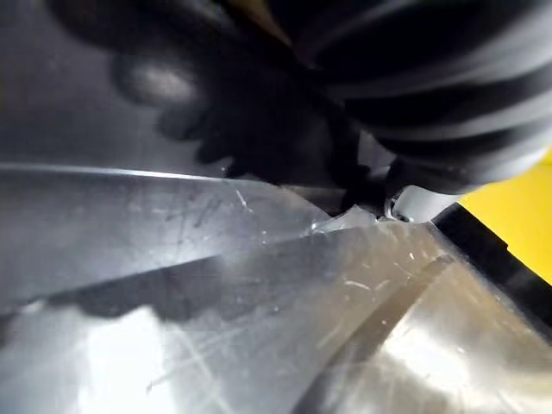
The spot at 160,162 and the spot at 316,303: distance, in millimetres?
Roughly 77 mm.
So how far away from us is the spot at 160,162 in this picture, in millimetres?
Roughly 78 mm.
What's the distance to the spot at 47,200 from the camera position, in millimetres?
Roughly 62 mm.
Can you tell how far the spot at 316,303 is from the camera, in millimetres?
Roughly 110 mm.
Range to the spot at 118,356, in millimetres?
Roughly 62 mm.
Is the spot at 211,360 nearer to the camera than the spot at 308,396, or the other way round?
The spot at 211,360.
How much is the distance from the spot at 47,200 to the spot at 308,396, in millimetres?
Roughly 98 mm.
What is the Euclidean distance between the spot at 211,360 and the spot at 298,394, in millimetres?
Roughly 37 mm.
